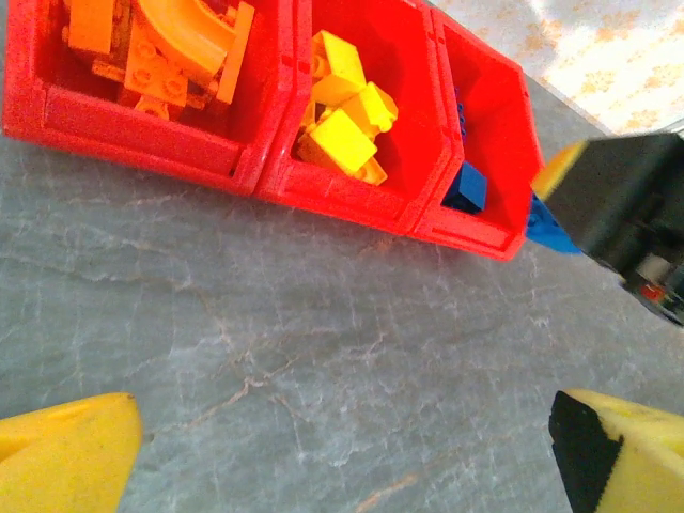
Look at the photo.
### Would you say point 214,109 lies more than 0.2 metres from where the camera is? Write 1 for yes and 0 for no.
1

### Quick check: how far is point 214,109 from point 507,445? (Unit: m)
0.338

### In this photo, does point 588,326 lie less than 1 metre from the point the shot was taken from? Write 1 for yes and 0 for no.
1

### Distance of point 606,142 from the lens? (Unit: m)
0.191

